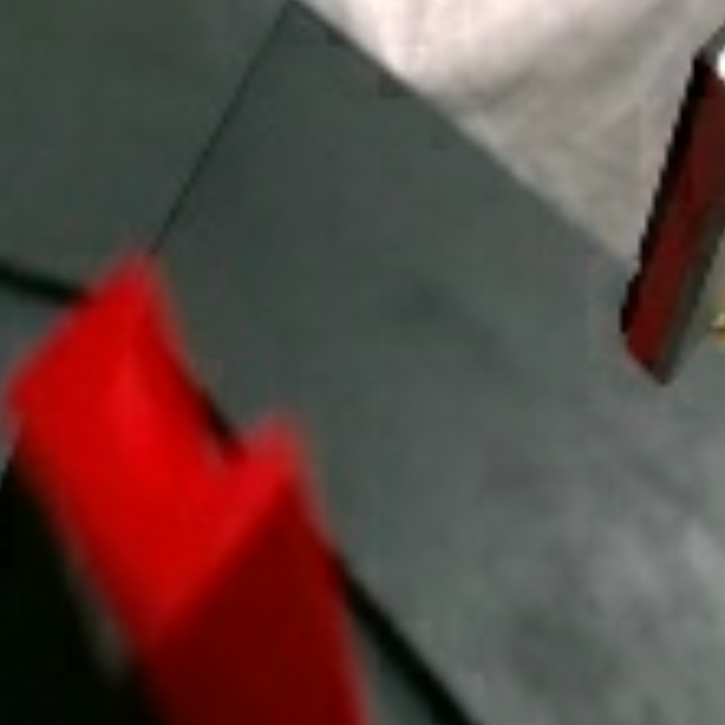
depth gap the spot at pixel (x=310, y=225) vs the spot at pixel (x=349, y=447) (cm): 7.3
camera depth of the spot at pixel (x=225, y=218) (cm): 53.3
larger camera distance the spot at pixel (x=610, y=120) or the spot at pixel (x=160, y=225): spot at pixel (x=610, y=120)
